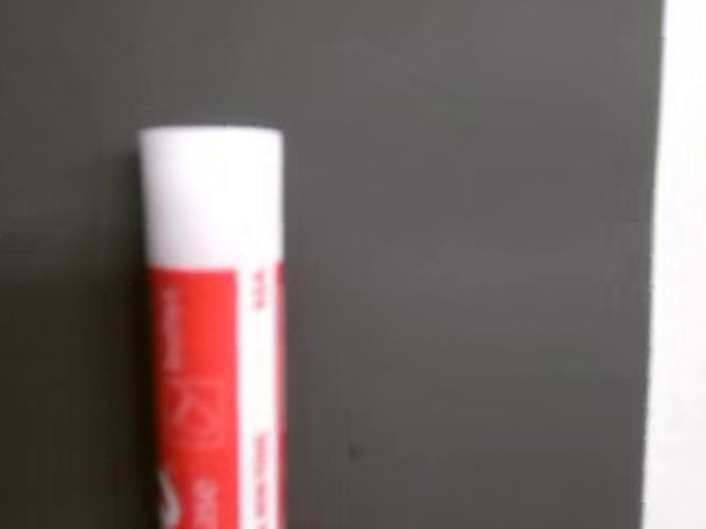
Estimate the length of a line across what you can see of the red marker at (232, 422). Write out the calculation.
True span ≈ 1.7 cm
Opposite edges: (157, 422), (282, 422)
Span in pixels = 282 - 157 = 125 px
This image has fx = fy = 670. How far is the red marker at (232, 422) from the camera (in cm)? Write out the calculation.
Distance from the camera = focal length × true span / span in pixels = 670 × 1.7 / 125 = 9.1 cm
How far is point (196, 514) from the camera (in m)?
0.09
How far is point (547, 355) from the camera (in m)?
0.11
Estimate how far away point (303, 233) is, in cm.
10.7
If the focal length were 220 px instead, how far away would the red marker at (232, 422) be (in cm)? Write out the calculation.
Distance from the camera = focal length × true span / span in pixels = 220 × 1.7 / 125 = 3.0 cm
